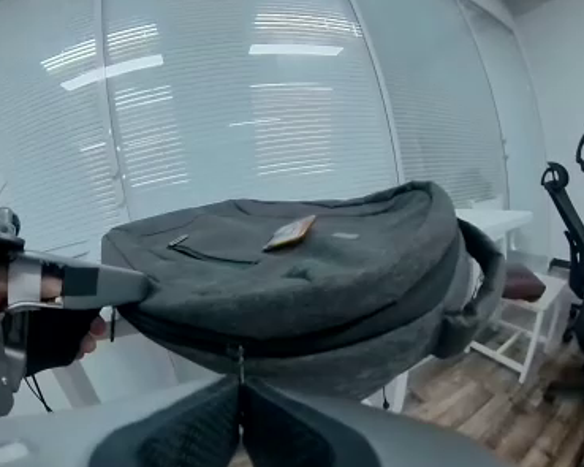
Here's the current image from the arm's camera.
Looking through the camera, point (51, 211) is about 22.7 inches away.
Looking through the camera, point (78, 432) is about 1.3 inches away.
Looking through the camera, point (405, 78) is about 41.2 inches away.
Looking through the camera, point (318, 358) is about 4.2 inches away.
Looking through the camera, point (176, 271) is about 8.0 inches away.
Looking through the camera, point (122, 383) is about 24.2 inches away.
